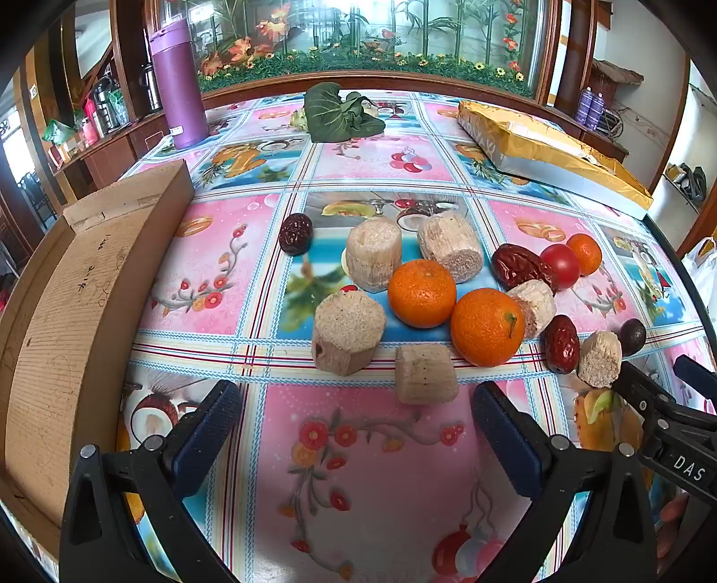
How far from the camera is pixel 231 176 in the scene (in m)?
0.231

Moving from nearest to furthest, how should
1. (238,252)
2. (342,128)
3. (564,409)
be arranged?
(564,409) → (238,252) → (342,128)

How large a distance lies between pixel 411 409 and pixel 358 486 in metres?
0.039

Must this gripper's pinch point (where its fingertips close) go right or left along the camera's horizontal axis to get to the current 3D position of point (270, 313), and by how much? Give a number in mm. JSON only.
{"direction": "left", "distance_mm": 45}

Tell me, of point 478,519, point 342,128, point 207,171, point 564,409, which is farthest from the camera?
point 342,128

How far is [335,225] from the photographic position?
17.9cm

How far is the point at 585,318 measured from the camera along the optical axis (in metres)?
0.135

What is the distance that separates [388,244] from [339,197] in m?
0.094

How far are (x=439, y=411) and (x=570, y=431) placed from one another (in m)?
0.074

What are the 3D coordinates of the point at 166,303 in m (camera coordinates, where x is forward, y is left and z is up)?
(0.142, 0.119, -0.001)

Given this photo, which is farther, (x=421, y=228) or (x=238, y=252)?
(x=238, y=252)

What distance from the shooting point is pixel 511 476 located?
6.5 centimetres

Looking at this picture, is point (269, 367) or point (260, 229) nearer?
point (269, 367)

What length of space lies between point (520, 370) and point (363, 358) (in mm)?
80

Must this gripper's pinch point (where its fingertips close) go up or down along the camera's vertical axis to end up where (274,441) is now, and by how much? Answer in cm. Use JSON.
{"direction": "down", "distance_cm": 2.3}

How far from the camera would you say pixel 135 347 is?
0.122 meters

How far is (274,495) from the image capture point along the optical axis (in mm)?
85

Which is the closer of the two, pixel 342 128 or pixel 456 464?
pixel 456 464

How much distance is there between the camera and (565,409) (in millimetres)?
102

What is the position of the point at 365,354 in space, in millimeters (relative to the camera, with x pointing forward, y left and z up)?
(108, -3, -21)

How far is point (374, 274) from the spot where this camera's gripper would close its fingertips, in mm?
49

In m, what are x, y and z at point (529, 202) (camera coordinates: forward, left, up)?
(0.206, -0.159, 0.091)

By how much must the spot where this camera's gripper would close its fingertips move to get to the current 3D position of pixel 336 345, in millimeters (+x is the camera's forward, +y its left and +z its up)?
(-28, 8, 19)

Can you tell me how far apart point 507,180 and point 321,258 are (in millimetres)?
212

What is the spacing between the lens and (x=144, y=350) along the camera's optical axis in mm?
122

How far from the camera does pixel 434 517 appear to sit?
80mm

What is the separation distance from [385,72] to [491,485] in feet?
4.213
